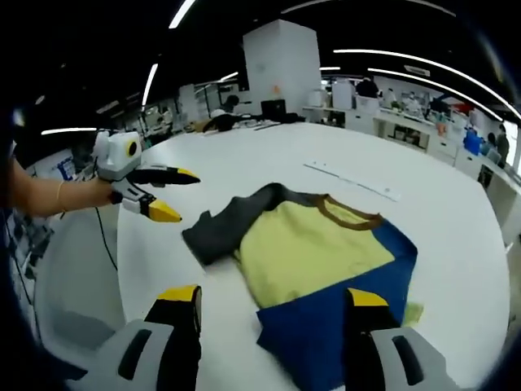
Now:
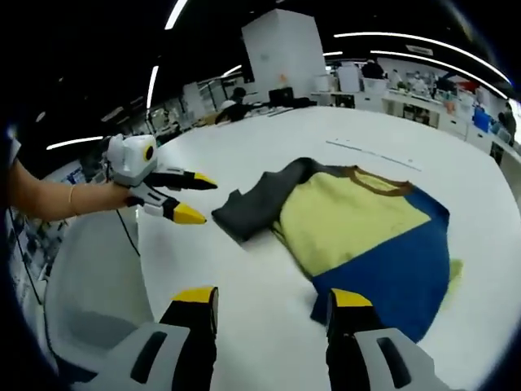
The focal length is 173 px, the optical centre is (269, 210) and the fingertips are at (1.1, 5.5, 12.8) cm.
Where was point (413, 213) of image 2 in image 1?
[376, 252]
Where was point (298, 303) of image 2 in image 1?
[247, 329]
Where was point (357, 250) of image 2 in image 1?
[307, 289]
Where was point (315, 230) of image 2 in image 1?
[271, 262]
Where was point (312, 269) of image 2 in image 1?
[262, 301]
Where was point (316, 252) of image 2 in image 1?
[267, 285]
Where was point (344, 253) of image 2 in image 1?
[291, 291]
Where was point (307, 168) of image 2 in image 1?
[275, 195]
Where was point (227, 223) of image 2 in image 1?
[194, 245]
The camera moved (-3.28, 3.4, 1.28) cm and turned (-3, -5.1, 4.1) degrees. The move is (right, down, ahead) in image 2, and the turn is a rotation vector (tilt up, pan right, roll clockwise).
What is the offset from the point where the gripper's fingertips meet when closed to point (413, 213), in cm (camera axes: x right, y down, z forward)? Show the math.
In image 1: (376, 252)
Lens distortion: too large to triangulate
Depth by eye ≈ 20.2 cm
Right of the camera ≈ 22.5 cm
Down from the camera ≈ 0.5 cm
Offset = (right, down, depth) − fingertips = (22.5, 0.5, 20.2) − (1.1, 5.5, 12.8) = (21.4, -5.0, 7.4) cm
If I closed now, would that point be between the fingertips? no
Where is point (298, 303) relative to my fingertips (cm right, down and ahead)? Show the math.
In image 1: (247, 329)
Lens distortion: too large to triangulate
Depth by eye ≈ 16.9 cm
Right of the camera ≈ 3.2 cm
Down from the camera ≈ 10.2 cm
Offset = (right, down, depth) − fingertips = (3.2, 10.2, 16.9) − (1.1, 5.5, 12.8) = (2.1, 4.7, 4.1) cm
If I closed now, would that point be between the fingertips? no
